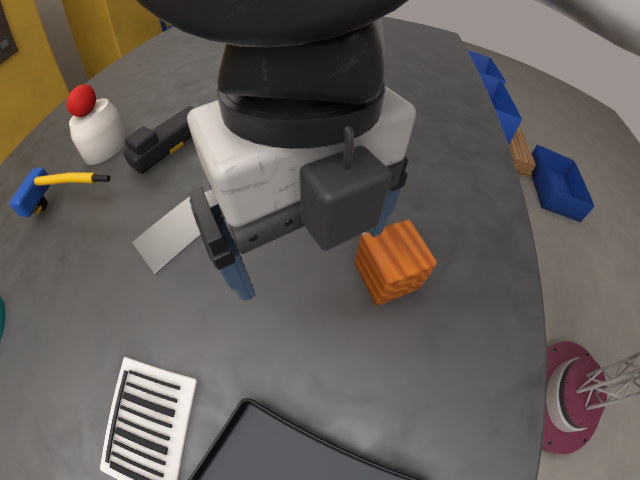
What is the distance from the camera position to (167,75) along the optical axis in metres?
0.65

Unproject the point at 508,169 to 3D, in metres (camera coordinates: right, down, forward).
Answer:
(0.344, -0.129, 0.455)

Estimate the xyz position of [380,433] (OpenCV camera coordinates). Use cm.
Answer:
(5.7, 18.3, 23.6)

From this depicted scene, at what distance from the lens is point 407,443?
22.9cm

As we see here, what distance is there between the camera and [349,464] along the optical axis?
0.22 metres

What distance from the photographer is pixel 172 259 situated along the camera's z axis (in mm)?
337

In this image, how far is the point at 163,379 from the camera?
0.825ft

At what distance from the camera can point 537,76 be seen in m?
3.18

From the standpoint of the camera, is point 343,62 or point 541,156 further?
point 541,156

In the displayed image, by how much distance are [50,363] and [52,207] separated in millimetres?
299

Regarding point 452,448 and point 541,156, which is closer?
point 452,448

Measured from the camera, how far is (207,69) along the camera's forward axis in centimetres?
65.6

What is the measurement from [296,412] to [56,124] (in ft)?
3.06

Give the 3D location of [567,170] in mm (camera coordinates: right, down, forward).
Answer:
(1972, -554, 1740)

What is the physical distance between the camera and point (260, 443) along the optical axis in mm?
225

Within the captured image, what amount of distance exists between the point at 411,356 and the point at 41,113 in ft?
8.91

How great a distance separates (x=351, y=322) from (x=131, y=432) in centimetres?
26.5

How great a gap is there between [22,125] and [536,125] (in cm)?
441.4

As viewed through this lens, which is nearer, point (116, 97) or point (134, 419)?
point (134, 419)

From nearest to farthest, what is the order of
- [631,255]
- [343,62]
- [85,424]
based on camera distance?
[343,62] < [85,424] < [631,255]

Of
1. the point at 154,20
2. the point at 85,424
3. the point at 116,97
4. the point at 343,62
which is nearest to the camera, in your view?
the point at 343,62

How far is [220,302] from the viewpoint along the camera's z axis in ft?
1.01

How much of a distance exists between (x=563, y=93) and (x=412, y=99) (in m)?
4.59
